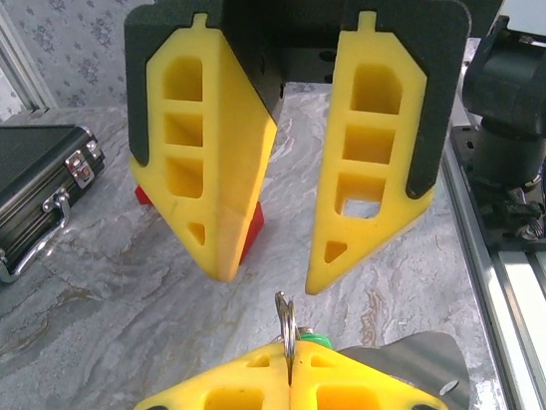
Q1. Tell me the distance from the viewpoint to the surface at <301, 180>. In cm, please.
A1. 45.2 centimeters, roughly.

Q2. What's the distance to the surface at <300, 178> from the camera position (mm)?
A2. I'd say 454 millimeters.

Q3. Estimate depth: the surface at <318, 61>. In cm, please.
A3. Around 13.3 centimeters.

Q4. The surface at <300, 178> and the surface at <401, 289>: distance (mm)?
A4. Roughly 184 millimeters.

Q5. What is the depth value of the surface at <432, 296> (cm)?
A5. Its depth is about 31.0 centimeters.

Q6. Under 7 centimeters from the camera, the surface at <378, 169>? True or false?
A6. false

